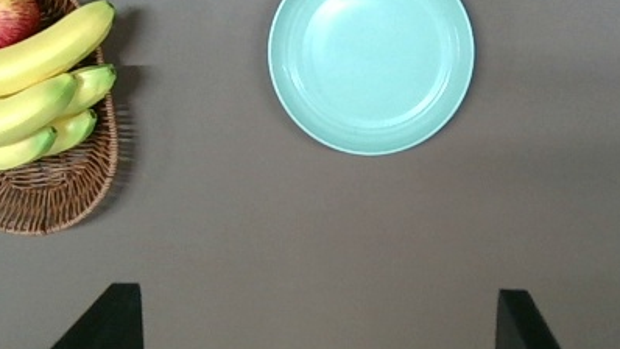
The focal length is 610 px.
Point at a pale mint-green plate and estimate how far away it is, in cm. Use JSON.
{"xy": [373, 41], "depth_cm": 60.1}
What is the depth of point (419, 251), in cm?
63.8
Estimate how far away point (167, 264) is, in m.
0.653
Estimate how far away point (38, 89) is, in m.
0.533
